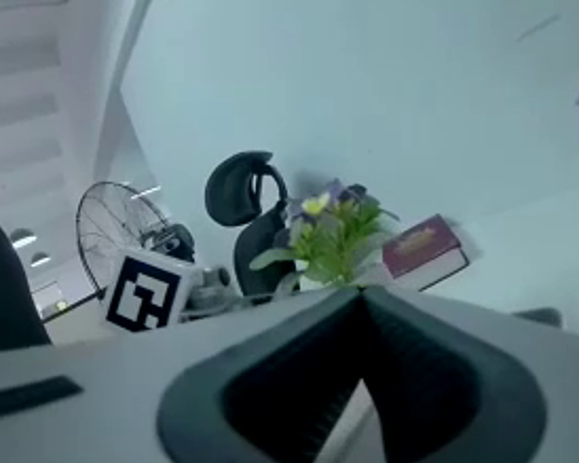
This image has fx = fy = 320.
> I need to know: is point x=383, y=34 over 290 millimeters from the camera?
yes
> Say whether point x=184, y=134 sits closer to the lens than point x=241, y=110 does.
no
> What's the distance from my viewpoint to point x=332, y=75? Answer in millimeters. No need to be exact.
709 millimeters
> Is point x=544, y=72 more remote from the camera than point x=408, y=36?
no
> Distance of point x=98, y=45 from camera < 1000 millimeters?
no
